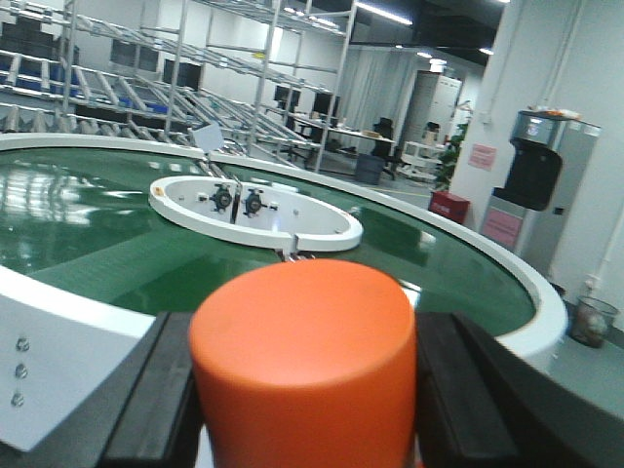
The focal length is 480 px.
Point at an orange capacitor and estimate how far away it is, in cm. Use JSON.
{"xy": [304, 345], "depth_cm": 8.8}
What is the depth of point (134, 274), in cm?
87.5
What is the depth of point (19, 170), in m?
1.306
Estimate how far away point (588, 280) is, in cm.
338.4
